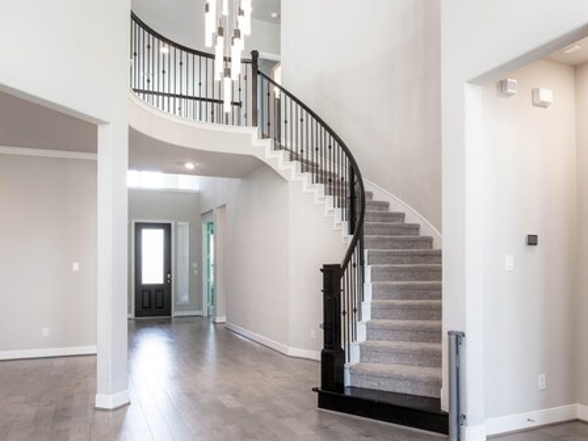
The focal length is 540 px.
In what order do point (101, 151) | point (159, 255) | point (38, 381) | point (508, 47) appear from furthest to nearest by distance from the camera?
point (159, 255) → point (38, 381) → point (101, 151) → point (508, 47)

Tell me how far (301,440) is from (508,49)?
2.94 meters

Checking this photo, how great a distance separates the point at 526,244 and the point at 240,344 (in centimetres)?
504

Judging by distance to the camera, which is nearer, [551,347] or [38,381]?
[551,347]

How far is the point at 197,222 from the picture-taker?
12.2 metres

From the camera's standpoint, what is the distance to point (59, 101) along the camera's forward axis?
430 cm

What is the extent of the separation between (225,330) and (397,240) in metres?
4.46

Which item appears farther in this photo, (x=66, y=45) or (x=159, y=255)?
(x=159, y=255)

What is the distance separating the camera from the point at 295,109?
26.5ft

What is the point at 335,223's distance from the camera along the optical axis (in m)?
6.51

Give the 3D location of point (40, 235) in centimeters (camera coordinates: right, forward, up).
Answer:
(-324, 721, -19)

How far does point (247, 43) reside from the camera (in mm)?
9711

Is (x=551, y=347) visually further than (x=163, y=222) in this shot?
No

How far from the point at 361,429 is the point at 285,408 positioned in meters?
0.84

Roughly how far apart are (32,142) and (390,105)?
4.39 meters

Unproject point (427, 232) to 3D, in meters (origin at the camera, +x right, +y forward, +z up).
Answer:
(1.61, 6.42, -0.15)

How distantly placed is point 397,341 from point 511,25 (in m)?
2.80

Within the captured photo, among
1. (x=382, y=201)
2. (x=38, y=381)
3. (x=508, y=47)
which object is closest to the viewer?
(x=508, y=47)

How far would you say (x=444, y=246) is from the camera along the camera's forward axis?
379 cm

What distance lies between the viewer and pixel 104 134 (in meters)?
4.82

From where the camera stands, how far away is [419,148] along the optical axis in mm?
6498

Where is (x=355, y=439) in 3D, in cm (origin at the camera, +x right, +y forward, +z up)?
(43, 378, -154)

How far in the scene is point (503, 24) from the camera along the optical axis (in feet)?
10.7
